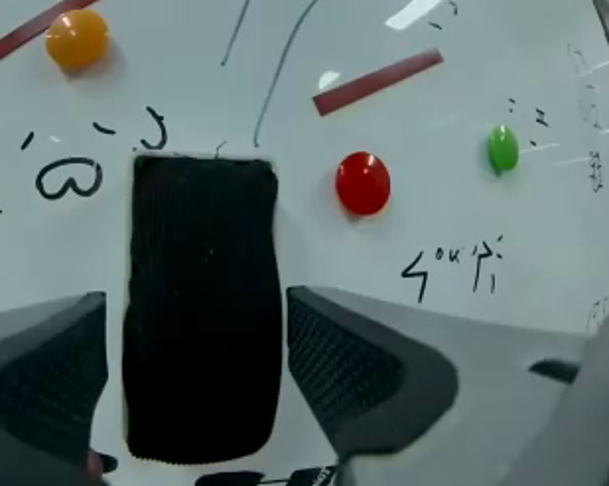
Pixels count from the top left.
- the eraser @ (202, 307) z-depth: 9 cm
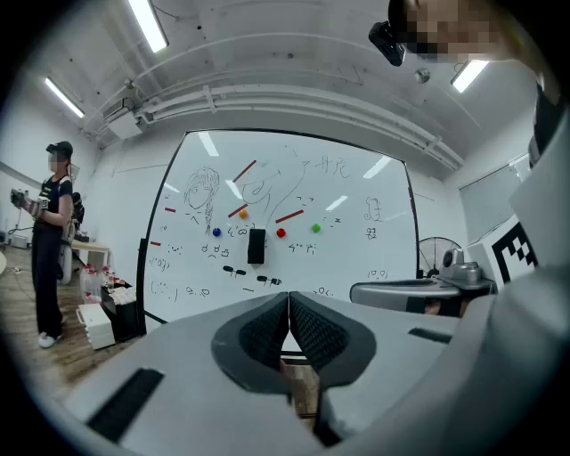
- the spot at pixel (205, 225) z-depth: 45 cm
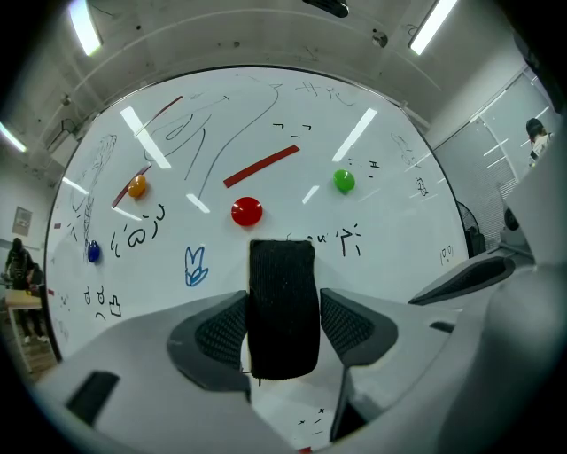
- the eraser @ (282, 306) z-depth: 8 cm
